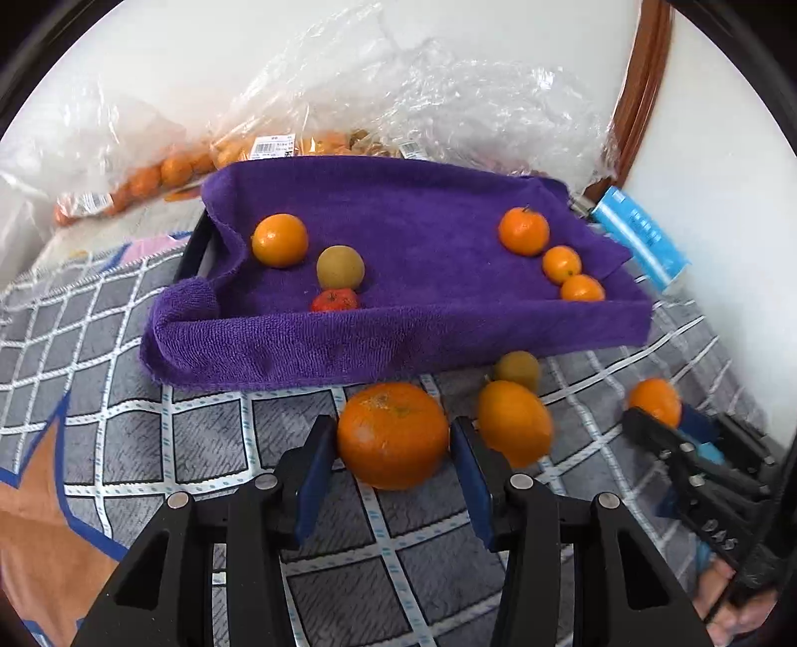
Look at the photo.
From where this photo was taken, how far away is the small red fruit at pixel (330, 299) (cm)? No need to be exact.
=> 14 centimeters
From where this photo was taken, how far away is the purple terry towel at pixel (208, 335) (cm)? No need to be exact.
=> 10 centimeters
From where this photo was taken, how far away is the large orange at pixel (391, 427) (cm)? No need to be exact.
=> 10 centimeters
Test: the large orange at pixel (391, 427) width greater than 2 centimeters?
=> yep
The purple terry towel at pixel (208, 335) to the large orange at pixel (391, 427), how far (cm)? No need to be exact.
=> 8 centimeters
